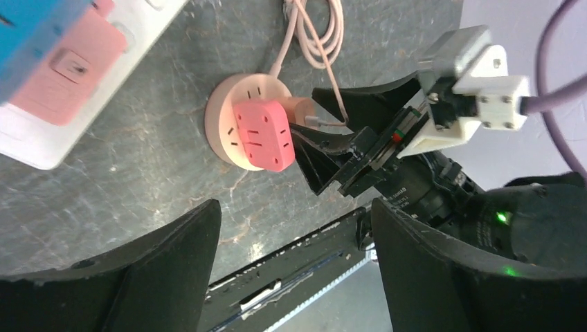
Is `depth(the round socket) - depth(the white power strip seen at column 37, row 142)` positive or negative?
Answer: Positive
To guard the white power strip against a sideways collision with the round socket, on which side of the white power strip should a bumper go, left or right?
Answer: Right
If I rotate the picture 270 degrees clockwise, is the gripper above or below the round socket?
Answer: Above
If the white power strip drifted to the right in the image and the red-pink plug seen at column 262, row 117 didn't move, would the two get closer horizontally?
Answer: Yes
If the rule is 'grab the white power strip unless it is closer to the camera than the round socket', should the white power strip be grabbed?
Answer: No
